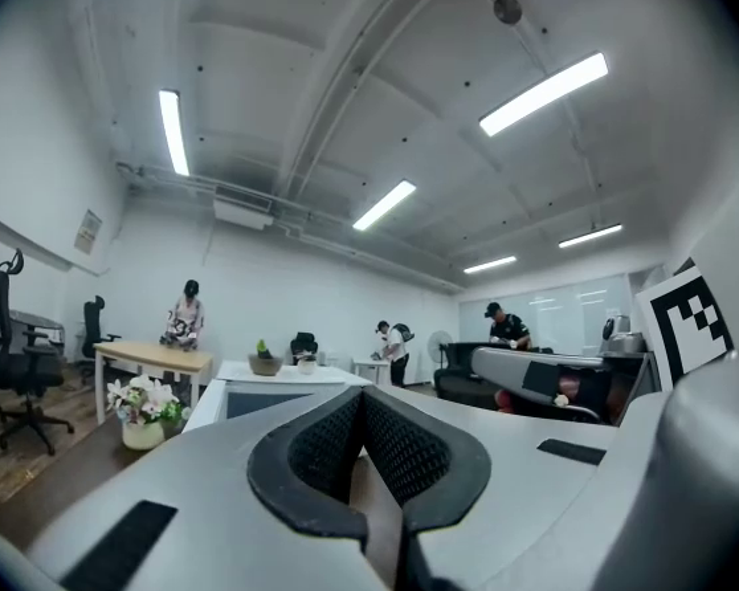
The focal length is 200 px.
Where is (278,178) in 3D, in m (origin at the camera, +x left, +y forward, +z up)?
(1.463, 2.789, 1.927)

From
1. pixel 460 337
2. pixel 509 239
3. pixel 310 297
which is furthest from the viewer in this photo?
pixel 460 337

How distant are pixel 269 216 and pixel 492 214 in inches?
172.86

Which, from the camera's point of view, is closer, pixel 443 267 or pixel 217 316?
pixel 217 316

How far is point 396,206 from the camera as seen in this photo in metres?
3.804

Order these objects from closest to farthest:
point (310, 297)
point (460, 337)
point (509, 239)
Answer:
point (310, 297) < point (509, 239) < point (460, 337)

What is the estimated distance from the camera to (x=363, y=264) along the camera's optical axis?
4605 millimetres

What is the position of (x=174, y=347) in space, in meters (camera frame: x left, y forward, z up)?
(2.316, 1.740, -0.649)

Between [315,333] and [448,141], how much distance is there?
3.890 metres

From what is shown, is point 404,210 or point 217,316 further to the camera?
point 404,210

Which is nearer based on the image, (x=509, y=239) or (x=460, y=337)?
(x=509, y=239)

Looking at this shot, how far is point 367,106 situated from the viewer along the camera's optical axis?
6.092 ft

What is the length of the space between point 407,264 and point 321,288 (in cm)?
249.0

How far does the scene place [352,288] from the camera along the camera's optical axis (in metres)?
4.351

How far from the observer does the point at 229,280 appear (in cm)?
303.0

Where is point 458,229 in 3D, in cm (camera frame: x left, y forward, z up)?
(-215.2, 448.3, 155.5)

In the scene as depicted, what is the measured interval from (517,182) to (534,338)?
367.7 centimetres

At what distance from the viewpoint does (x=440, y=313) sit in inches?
229.88

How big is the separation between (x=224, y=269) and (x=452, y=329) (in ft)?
20.267

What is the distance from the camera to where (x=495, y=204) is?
137.66 inches

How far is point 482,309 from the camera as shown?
213.43 inches

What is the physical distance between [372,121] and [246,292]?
3.310 meters

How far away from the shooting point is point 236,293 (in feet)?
10.065
